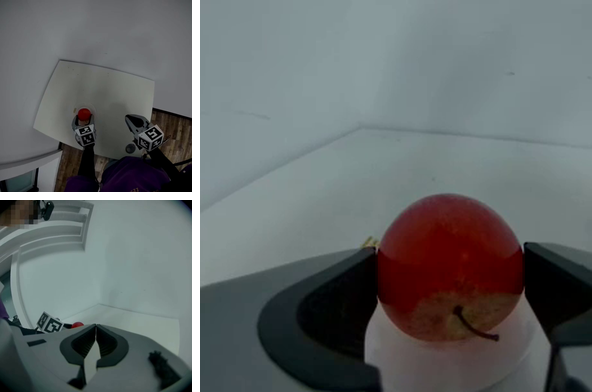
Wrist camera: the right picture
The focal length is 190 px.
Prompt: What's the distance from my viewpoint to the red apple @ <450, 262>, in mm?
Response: 65 mm

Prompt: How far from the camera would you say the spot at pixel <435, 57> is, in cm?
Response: 36.7 cm

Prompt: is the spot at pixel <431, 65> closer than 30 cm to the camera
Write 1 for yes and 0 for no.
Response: 0

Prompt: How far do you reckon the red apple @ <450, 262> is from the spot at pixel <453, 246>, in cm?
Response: 0.5 cm

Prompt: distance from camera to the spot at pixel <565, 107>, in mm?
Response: 281 mm

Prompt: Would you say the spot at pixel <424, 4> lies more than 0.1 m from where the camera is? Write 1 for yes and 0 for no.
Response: 1

